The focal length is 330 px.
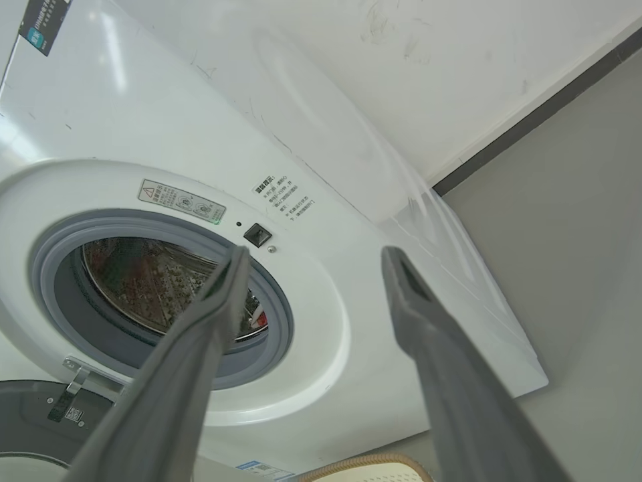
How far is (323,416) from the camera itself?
53.6 centimetres

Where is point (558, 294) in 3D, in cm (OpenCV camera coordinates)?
(40.5, 9.2, 56.6)

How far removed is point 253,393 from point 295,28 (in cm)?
75.5

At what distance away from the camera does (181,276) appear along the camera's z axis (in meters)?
0.833

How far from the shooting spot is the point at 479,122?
2.761ft

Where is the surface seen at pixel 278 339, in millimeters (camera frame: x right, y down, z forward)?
(-58, 131, 441)

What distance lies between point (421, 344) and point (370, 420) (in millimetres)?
541

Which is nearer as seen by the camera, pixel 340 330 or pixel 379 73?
pixel 340 330

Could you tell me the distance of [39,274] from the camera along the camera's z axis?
0.386 m

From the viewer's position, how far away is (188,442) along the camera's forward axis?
2.48 inches

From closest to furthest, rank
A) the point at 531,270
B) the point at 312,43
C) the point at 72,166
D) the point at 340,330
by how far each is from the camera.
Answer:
1. the point at 72,166
2. the point at 340,330
3. the point at 531,270
4. the point at 312,43

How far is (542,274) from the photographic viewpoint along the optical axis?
0.612 meters

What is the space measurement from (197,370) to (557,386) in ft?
1.940

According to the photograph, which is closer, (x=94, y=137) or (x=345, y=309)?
(x=94, y=137)

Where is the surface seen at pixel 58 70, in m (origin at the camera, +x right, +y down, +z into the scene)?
(-0.197, -0.128, 0.231)

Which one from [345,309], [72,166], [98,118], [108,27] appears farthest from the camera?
[345,309]

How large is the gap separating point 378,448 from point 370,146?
0.557 m

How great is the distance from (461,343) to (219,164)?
247 mm

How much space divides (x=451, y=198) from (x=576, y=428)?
0.623 m

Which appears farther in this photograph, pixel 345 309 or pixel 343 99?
pixel 343 99

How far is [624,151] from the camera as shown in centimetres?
62.1

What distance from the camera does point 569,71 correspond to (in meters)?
0.751

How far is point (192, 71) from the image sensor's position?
0.232 m
